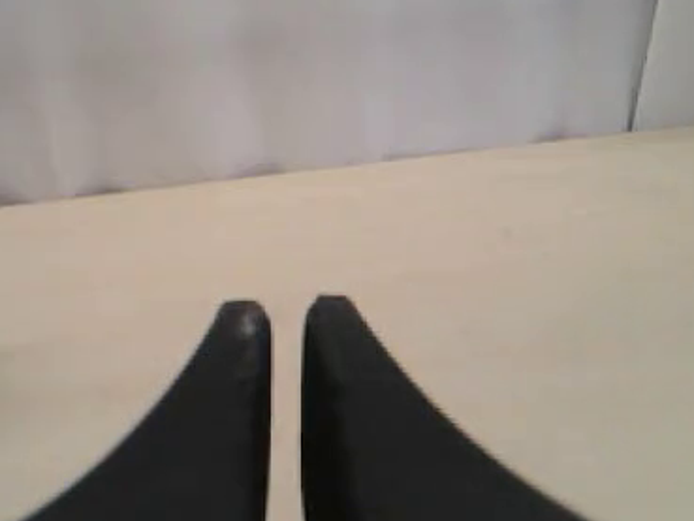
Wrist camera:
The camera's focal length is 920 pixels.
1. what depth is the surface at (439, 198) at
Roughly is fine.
About 676 millimetres.
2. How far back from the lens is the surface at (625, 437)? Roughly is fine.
About 451 millimetres.
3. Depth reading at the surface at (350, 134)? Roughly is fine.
About 726 millimetres.
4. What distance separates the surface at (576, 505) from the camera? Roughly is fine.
About 417 millimetres.
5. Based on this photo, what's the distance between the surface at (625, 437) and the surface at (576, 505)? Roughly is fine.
About 51 millimetres.
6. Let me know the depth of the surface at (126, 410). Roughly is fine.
About 479 millimetres.
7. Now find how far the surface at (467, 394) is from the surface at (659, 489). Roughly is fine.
About 97 millimetres.
